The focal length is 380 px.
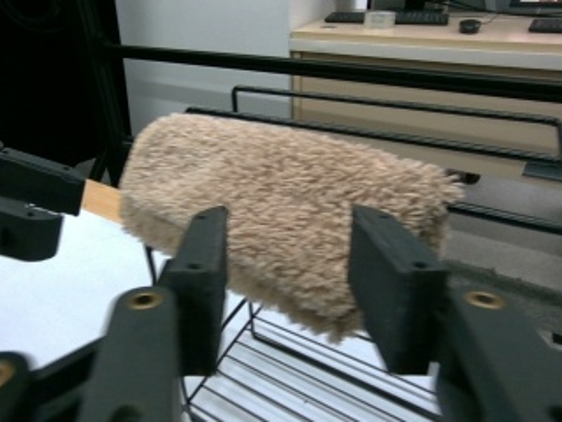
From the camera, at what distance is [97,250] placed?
528mm

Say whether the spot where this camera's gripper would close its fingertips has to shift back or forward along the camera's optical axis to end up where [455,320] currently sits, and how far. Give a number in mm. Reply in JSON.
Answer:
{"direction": "back", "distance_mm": 45}

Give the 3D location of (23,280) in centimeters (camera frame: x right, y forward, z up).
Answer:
(-33.6, 47.5, -9.1)

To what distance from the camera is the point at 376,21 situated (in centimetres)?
134.5

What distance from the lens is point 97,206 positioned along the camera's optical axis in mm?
657

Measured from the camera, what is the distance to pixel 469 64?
3.747 feet

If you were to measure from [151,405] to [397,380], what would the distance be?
0.370m

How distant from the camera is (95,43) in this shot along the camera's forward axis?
1390 mm

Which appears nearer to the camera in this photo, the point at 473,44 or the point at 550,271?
the point at 473,44

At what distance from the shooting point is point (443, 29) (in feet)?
4.234

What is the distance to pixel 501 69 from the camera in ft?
3.671

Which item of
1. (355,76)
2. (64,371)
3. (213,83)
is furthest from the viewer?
(213,83)

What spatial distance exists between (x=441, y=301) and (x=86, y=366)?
6.4cm

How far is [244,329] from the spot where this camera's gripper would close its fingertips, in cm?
32.6

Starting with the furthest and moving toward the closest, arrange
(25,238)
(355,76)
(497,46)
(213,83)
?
(213,83), (497,46), (355,76), (25,238)

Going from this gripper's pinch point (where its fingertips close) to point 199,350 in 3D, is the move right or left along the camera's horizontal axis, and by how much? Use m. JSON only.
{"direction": "left", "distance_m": 0.018}

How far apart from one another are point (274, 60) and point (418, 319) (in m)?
1.122

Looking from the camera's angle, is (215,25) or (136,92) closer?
(215,25)

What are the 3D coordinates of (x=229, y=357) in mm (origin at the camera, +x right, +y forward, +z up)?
(-53, 384, -149)

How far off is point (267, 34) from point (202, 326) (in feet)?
4.778

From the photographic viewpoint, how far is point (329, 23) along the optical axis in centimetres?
145.6

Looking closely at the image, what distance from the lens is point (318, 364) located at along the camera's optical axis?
14.91 inches

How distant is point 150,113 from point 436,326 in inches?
78.63

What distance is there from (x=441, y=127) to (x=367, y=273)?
1.365 metres

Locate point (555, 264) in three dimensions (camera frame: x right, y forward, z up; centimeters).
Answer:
(98.3, 142.9, -19.2)

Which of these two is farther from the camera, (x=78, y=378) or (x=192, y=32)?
(x=192, y=32)

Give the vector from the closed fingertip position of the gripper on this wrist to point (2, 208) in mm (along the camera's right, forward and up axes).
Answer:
(-112, 31, 7)
